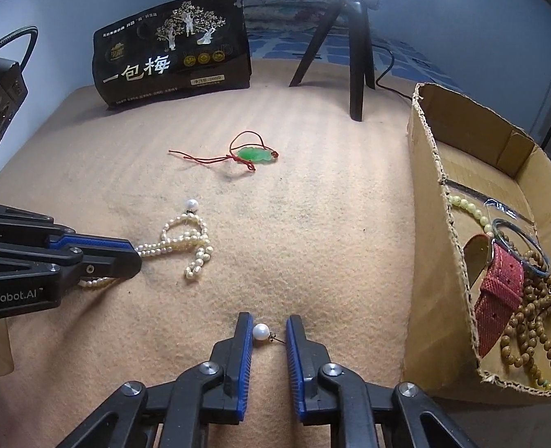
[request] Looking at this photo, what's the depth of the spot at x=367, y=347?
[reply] I'd say 4.3 inches.
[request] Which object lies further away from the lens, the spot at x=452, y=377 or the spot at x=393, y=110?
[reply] My answer is the spot at x=393, y=110.
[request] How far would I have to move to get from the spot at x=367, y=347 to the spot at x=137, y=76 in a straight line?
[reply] The distance is about 16.0 inches.
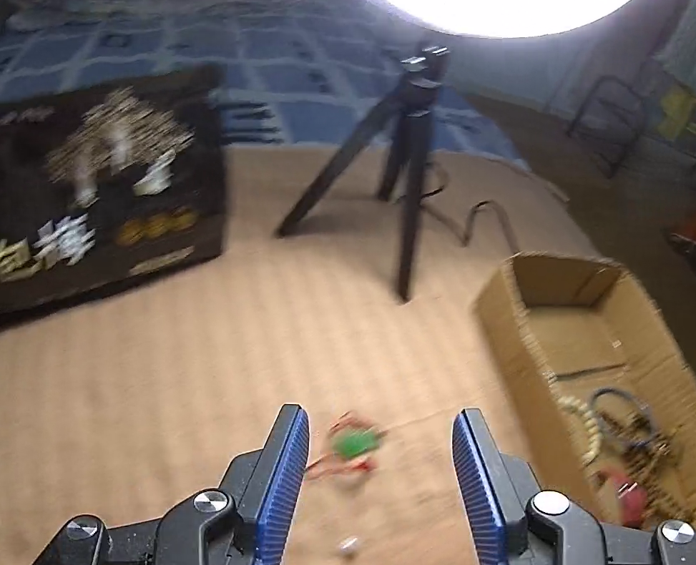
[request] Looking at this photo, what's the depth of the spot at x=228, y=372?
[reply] I'd say 11.2 inches.
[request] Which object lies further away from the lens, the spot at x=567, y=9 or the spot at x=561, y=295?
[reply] My answer is the spot at x=561, y=295.
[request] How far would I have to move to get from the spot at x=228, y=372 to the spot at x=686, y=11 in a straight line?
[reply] The distance is about 80.6 inches.
